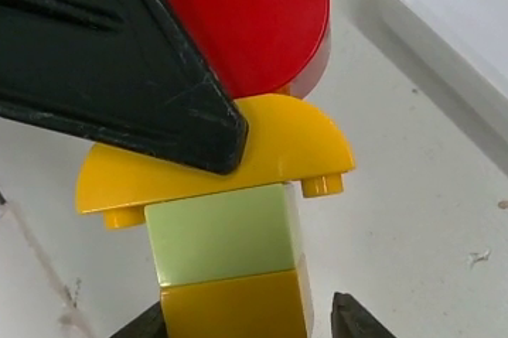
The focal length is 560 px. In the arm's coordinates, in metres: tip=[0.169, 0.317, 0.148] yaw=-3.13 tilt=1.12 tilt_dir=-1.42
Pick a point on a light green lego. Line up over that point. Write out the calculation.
Light green lego: pixel (239, 232)
Where the gripper would land: (256, 308)
Error right in the image: about 0.008 m (as if seen from straight overhead; perspective puts the point's pixel left of the landing spot)
Error up in the image: about 0.013 m
Image right, in the arm's axes = (cos(yaw), sin(yaw)) = (cos(-3.13), sin(-3.13)) = (-1.000, -0.012)
Image up, in the arm's axes = (-sin(yaw), cos(yaw)) = (0.012, -1.000)
Move = error right * image right + error up * image up = 0.008 * (-1.000, -0.012) + 0.013 * (0.012, -1.000) = (-0.008, -0.013) m
Target = tip + move = (0.169, 0.317) + (-0.008, -0.013) = (0.161, 0.304) m
Distance to move = sqrt((-0.008)^2 + (-0.013)^2) = 0.015 m
Lined up before the move (within 0.02 m)? 0.015 < 0.02, so yes
